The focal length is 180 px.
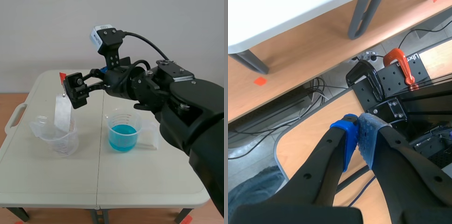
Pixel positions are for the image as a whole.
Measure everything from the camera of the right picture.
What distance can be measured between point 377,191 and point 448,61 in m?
0.386

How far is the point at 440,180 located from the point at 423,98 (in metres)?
0.273

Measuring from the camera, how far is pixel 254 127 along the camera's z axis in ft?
2.112

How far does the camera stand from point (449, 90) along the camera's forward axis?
0.248 m

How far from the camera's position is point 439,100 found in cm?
27.3

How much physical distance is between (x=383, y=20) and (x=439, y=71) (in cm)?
19.6

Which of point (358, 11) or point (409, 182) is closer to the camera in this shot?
point (409, 182)

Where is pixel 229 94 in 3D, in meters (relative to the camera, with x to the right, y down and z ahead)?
(-0.262, -0.040, 0.433)

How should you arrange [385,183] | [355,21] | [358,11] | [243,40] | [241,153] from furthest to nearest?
[241,153], [355,21], [358,11], [243,40], [385,183]

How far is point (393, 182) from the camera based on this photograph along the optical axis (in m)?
0.088

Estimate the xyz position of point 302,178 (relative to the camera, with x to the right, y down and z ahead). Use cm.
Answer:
(-1.4, 2.5, 6.9)

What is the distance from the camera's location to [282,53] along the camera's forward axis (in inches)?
17.56

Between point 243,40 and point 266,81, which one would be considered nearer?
point 243,40

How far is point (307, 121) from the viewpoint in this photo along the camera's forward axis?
44.1 centimetres

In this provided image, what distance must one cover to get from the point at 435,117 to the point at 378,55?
96.4cm

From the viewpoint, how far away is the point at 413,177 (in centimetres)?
7.3

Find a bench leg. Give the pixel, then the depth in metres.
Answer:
(359, 18), 0.363 metres

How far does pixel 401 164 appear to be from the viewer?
0.081 m
